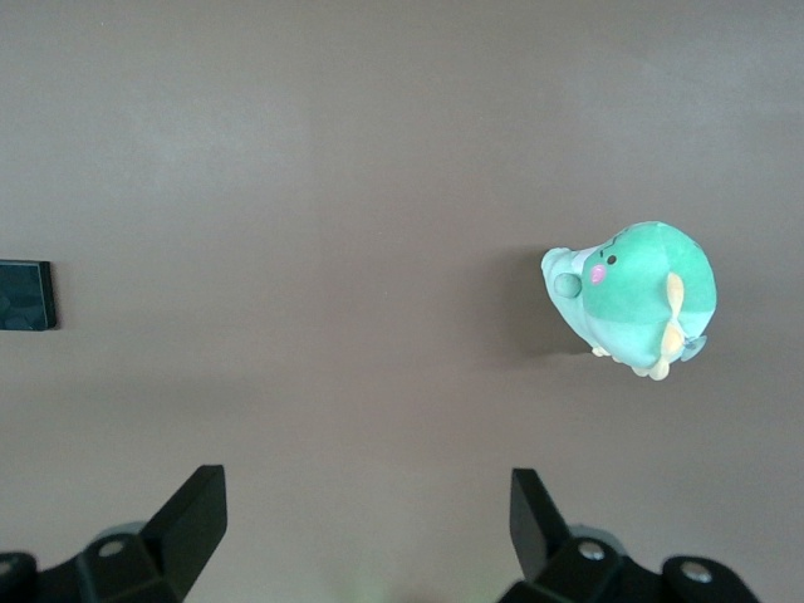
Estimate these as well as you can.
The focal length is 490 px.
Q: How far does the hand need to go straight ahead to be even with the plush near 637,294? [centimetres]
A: 22.8 cm from the fingertips.
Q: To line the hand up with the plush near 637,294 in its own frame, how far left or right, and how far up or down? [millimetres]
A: It's 199 mm right and 41 mm up in the gripper's frame.
